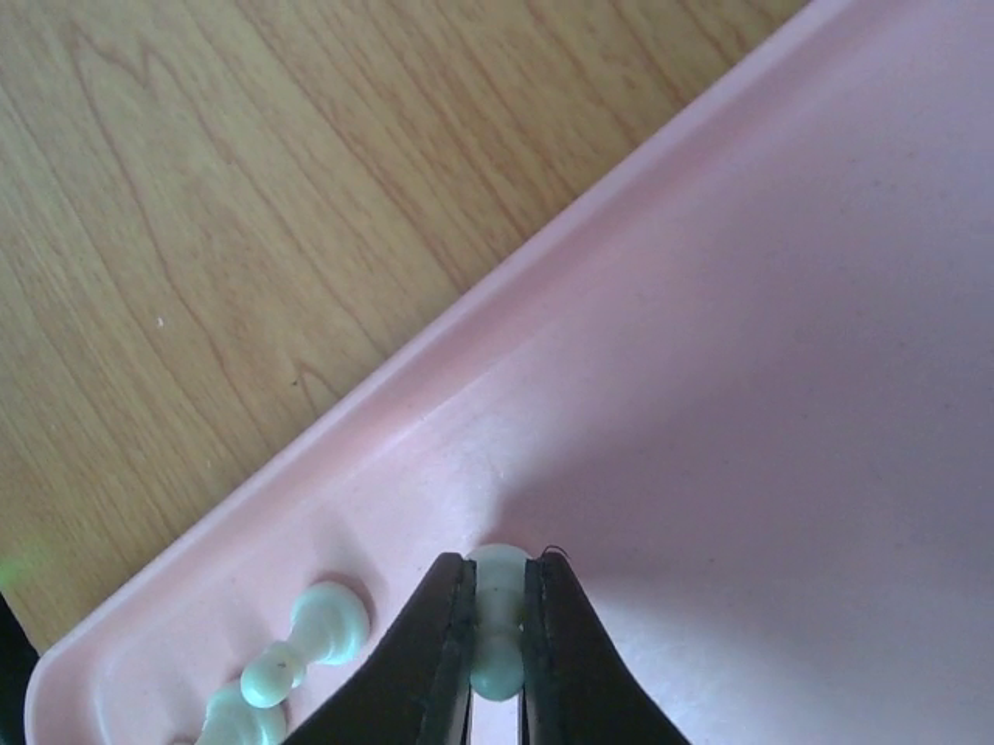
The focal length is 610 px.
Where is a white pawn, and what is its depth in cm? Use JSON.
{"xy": [330, 621], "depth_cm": 11.1}
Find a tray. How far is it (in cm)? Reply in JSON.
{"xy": [719, 387], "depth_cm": 8.7}
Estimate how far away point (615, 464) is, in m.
0.09
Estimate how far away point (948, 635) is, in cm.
8.2
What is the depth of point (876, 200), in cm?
7.7
